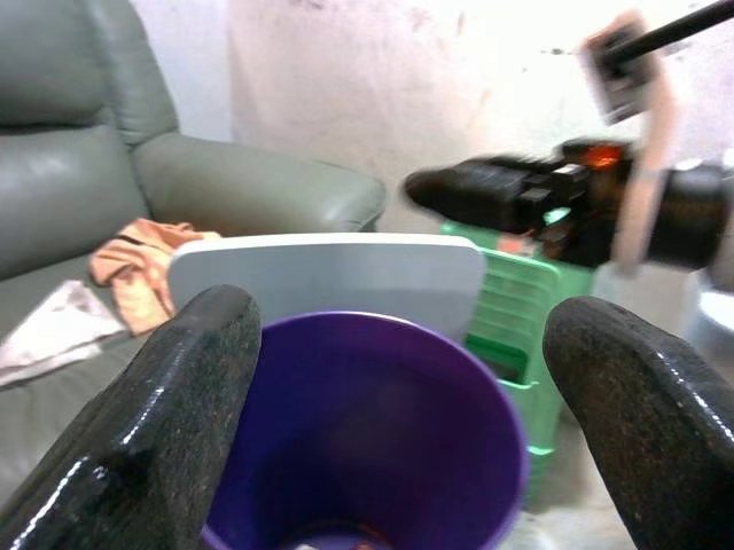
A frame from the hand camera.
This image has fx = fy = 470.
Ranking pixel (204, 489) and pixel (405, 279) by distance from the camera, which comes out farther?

Pixel (405, 279)

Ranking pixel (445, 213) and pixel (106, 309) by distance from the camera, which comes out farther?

Pixel (106, 309)

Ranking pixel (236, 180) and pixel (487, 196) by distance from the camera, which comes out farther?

Pixel (236, 180)

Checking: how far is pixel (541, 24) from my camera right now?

948 millimetres

